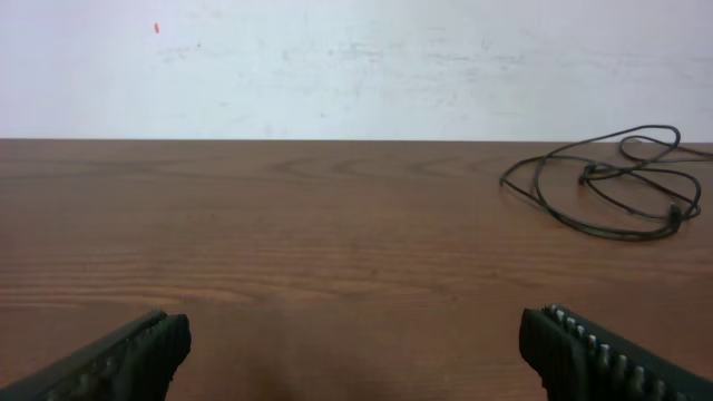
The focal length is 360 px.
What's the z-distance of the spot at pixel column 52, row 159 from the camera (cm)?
50.3
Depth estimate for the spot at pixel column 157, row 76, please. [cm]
52.6
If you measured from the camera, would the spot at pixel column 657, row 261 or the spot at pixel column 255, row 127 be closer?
spot at pixel column 657, row 261
